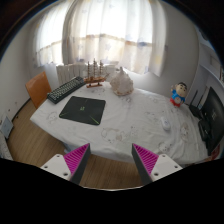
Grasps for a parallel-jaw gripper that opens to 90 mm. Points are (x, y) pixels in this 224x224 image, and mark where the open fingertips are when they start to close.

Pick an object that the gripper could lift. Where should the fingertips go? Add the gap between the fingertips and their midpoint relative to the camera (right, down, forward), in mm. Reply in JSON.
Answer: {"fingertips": [[160, 126], [170, 129]], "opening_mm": 78, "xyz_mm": [326, 98, 453]}

